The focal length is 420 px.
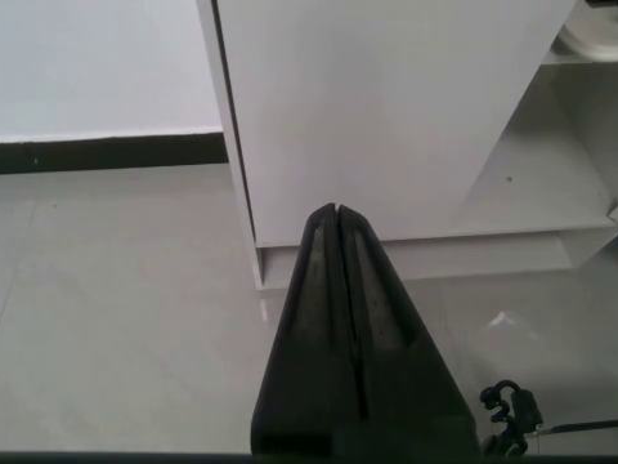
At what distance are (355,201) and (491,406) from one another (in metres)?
0.358

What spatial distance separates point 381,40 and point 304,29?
6.3 centimetres

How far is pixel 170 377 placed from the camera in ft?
2.000

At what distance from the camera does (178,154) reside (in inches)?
30.93

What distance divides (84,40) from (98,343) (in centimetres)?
45.1

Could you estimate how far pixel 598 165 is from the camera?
63.5cm

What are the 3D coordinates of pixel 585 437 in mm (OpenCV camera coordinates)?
(389, 290, 590)

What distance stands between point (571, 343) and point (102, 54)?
847 millimetres

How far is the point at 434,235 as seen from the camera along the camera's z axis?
580 millimetres

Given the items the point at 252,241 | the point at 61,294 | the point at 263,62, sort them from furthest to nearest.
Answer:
the point at 61,294
the point at 252,241
the point at 263,62

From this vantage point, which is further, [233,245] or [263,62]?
[233,245]

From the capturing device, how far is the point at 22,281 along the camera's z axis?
0.677 m

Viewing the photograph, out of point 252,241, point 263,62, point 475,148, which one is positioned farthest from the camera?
point 252,241

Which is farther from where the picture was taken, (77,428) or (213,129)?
(213,129)

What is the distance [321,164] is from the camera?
1.447 ft

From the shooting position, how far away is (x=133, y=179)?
788 millimetres

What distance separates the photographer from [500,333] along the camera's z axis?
2.181ft

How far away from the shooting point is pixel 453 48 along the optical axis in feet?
1.127

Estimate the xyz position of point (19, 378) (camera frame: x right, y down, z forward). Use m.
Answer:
(-0.426, 0.215, 0.600)

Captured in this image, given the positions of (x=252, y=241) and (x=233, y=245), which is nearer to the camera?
(x=252, y=241)

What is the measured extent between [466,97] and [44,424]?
670 mm

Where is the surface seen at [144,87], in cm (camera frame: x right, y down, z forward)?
(-26.7, -23.4, 67.5)

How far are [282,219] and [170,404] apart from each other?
1.044 feet
